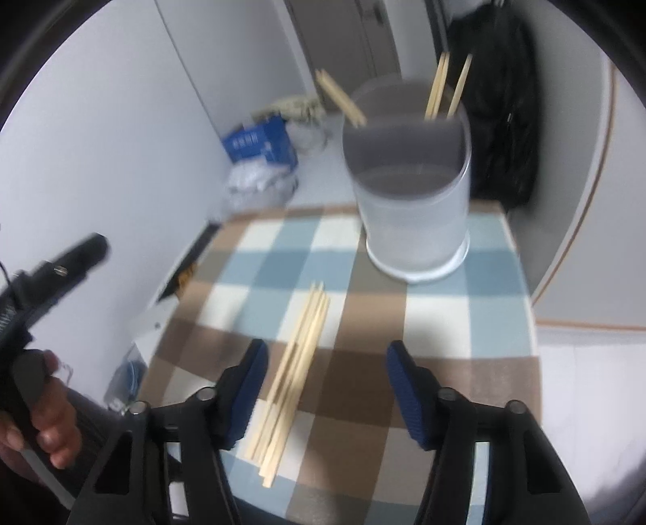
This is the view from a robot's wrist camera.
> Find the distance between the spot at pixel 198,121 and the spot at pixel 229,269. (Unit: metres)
1.128 metres
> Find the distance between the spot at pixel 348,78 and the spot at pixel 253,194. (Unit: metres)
1.702 metres
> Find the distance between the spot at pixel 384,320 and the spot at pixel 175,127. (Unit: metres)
1.237 metres
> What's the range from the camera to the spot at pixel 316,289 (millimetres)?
268 millimetres
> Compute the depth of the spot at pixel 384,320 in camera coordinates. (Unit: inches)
8.8 inches
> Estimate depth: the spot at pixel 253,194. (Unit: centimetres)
108.2 centimetres
